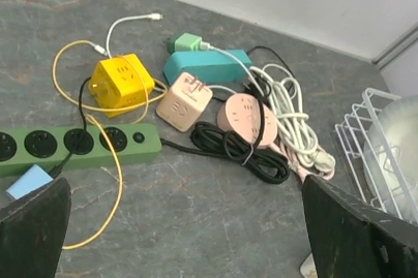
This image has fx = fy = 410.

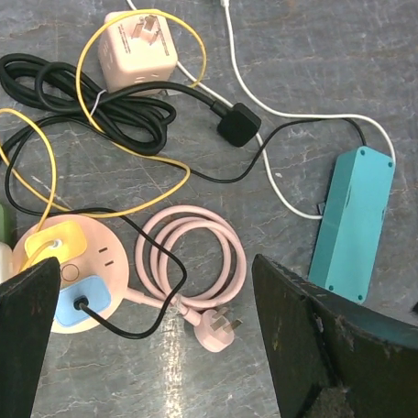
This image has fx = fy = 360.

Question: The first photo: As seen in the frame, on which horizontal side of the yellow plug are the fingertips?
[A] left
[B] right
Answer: [B] right

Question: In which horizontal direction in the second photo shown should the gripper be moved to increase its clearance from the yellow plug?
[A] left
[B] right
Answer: [B] right

